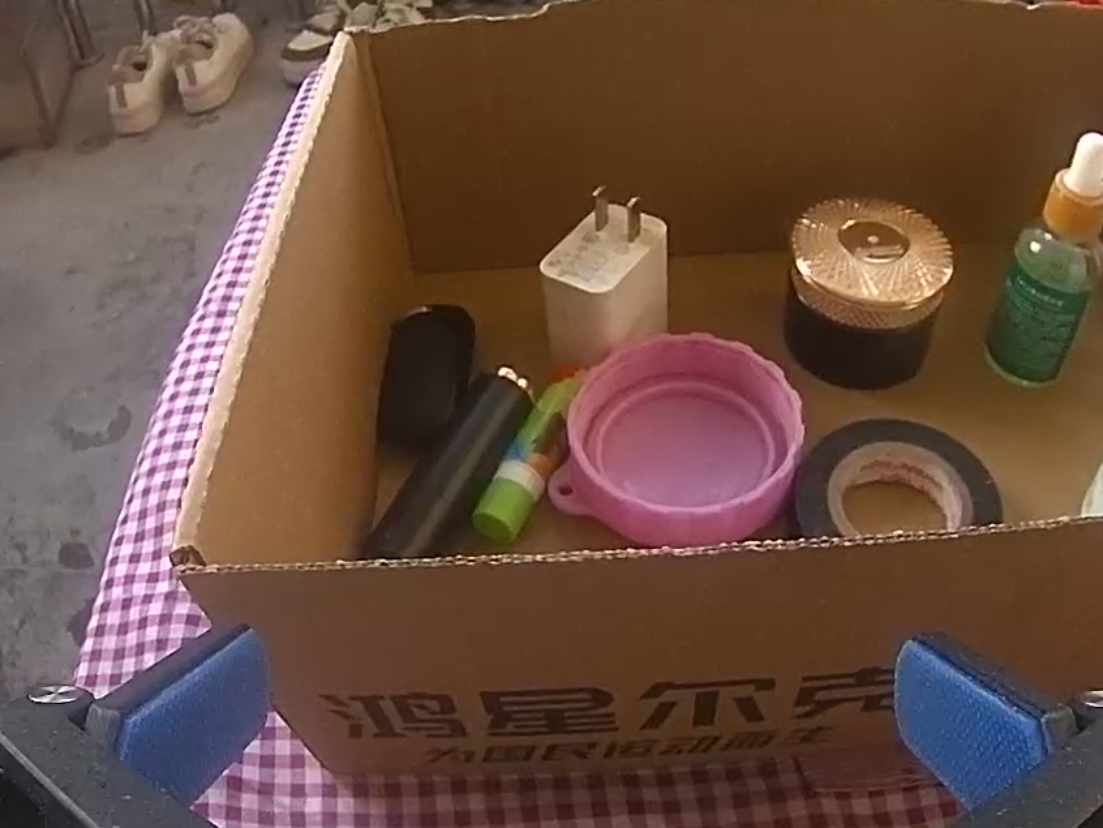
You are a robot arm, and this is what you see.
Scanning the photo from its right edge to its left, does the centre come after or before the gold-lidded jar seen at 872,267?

after

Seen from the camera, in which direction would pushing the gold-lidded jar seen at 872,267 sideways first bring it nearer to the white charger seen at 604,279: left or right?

left

